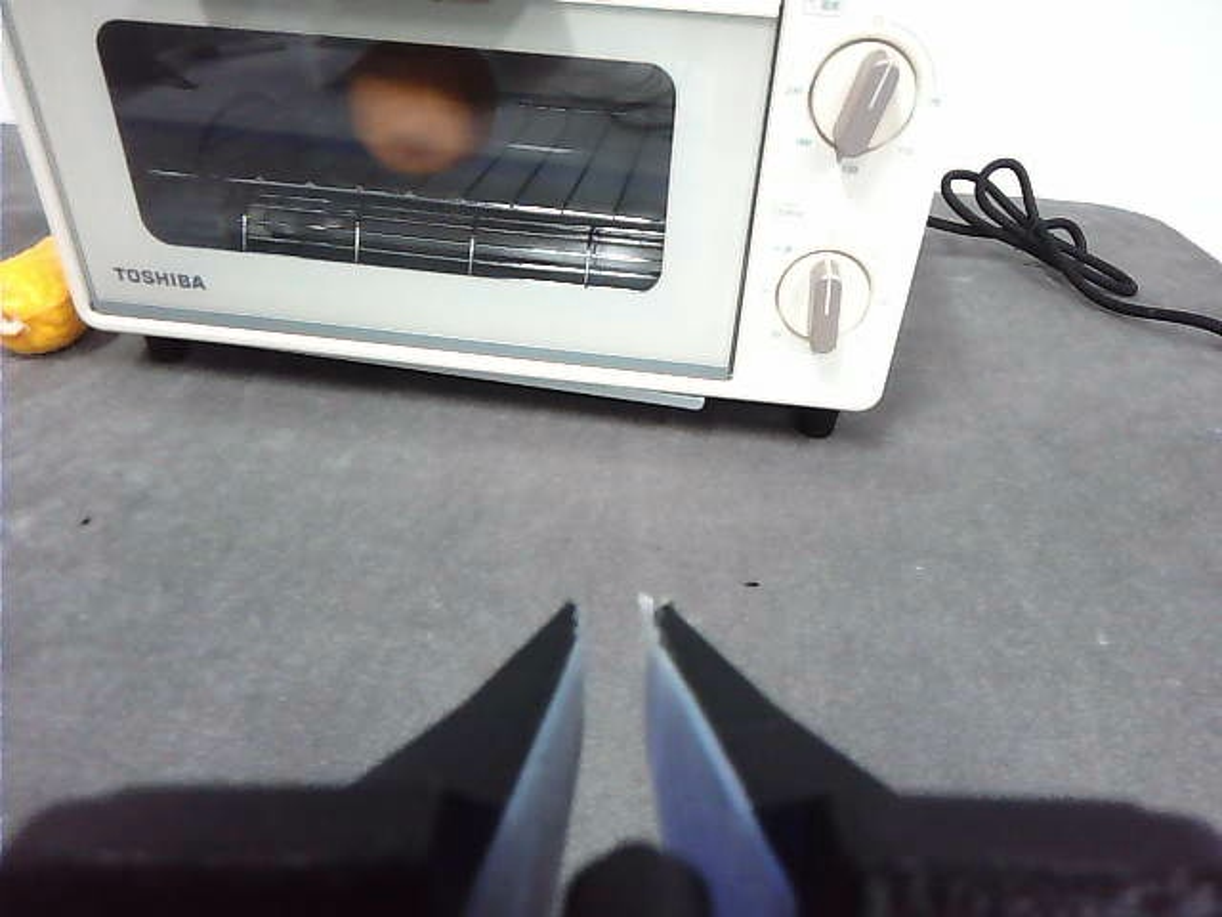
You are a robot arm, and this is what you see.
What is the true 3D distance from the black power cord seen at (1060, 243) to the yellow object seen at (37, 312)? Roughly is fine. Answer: Somewhere around 61 centimeters.
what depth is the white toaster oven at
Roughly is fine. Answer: The white toaster oven sits about 34 centimeters away.
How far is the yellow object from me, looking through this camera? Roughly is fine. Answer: I'd say 40 centimeters.
